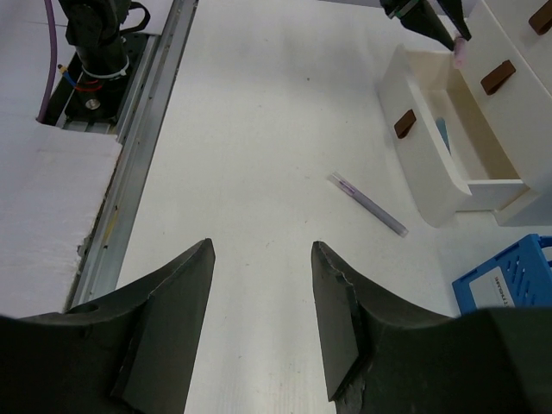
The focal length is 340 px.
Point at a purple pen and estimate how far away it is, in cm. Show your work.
Position in the image: (336, 178)
Endpoints: (332, 175), (406, 234)
Apparent size = sqrt((406 - 332)^2 + (234 - 175)^2) = 95 px
True size: about 11.9 cm
Distance = focal length * true size / apparent size = 340 * 11.9 / 95 = 42.6 cm
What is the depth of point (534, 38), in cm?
35.0
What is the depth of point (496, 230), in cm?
43.0
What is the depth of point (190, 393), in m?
0.304
